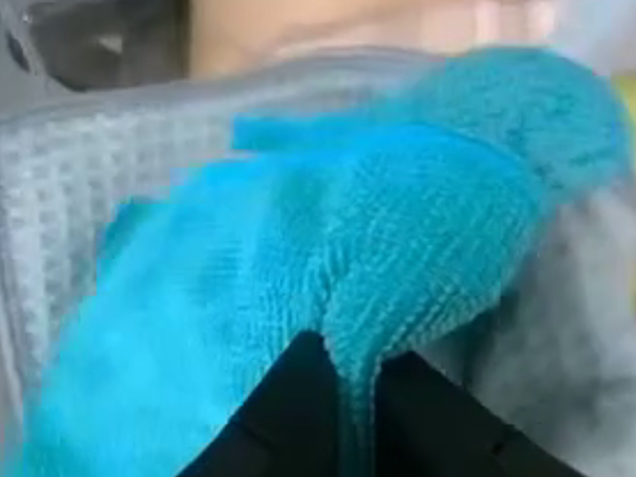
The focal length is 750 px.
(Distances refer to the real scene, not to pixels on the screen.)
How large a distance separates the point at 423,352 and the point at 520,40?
169mm

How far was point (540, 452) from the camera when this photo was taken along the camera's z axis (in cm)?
6.8

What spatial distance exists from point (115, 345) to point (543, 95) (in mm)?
96

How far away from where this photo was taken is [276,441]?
0.070 meters

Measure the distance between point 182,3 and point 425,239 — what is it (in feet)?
0.777

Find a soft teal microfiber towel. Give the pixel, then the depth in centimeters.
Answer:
(304, 255), 10.8 centimeters

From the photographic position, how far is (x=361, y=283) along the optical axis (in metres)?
0.100

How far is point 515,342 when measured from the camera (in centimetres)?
13.0

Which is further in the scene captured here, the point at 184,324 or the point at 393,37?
the point at 393,37

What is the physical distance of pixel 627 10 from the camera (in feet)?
0.748

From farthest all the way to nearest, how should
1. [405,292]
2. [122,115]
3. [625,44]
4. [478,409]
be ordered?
[625,44], [122,115], [405,292], [478,409]

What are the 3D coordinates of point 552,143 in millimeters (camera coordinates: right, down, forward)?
(38, -15, 121)

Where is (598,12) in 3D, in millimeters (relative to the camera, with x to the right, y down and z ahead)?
(86, -70, 231)

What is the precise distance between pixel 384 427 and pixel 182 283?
2.75 inches

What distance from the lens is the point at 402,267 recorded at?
0.329 ft

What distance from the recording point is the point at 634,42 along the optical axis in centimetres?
22.6

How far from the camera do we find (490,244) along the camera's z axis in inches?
4.16

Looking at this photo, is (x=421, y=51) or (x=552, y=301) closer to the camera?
(x=552, y=301)
